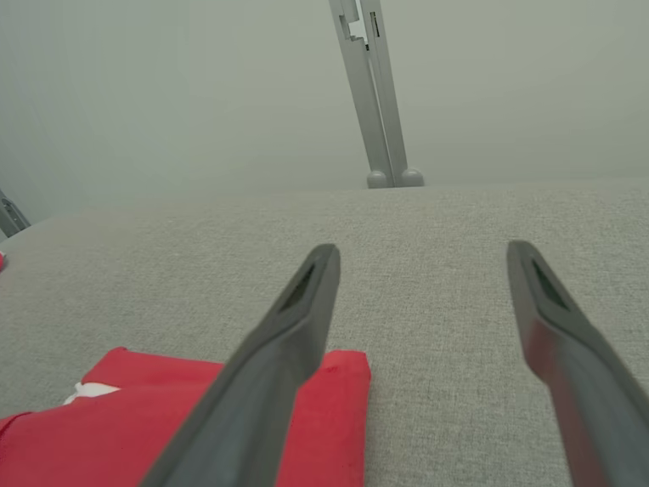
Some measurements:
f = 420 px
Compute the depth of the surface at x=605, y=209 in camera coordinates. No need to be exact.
It's roughly 32 cm from the lens.
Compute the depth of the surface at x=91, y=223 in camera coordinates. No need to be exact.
It's roughly 57 cm from the lens.
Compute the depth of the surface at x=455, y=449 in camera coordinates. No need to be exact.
It's roughly 20 cm from the lens.
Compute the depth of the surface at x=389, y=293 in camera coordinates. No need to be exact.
It's roughly 30 cm from the lens.
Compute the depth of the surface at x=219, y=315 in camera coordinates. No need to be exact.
It's roughly 34 cm from the lens.
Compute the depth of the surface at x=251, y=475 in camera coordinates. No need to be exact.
It's roughly 7 cm from the lens.
